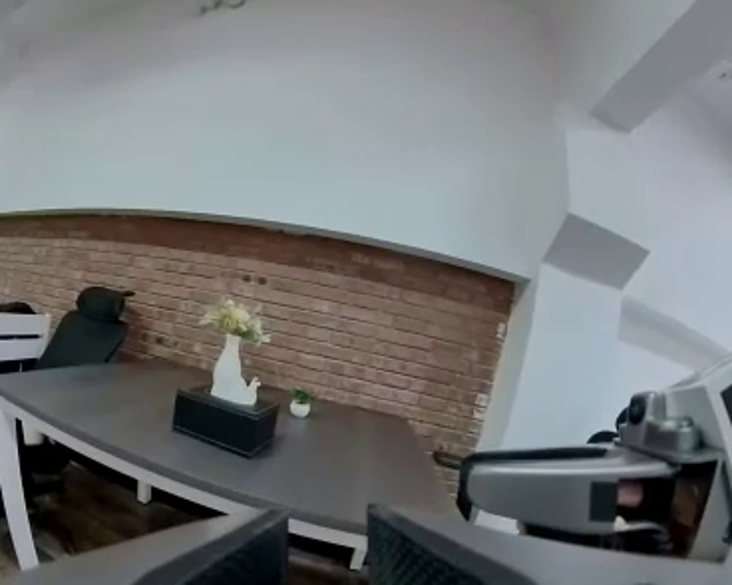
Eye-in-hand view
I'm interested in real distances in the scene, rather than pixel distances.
Find the distance between point (510, 365) and point (490, 396). Round it.

0.18 metres

Guess how far point (267, 394) is from the lens. Round it.

1.04 metres

Check if point (601, 377) is closer to camera than point (553, 478). (yes/no)

No

